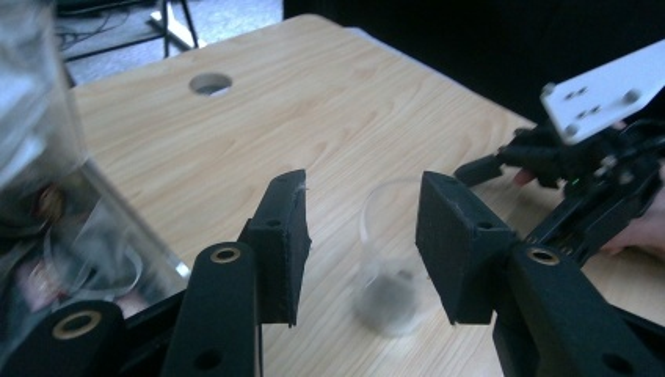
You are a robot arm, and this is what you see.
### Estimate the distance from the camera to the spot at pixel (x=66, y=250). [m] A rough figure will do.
0.15 m.

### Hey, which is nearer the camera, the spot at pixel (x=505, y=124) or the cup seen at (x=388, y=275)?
The cup seen at (x=388, y=275).

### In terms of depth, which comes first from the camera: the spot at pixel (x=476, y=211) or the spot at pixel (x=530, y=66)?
The spot at pixel (x=476, y=211).

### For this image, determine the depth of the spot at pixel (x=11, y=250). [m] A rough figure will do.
0.15 m.

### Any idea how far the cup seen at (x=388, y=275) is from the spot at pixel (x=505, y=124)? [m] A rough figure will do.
0.32 m.

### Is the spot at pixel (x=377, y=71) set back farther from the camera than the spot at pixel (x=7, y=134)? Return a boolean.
True

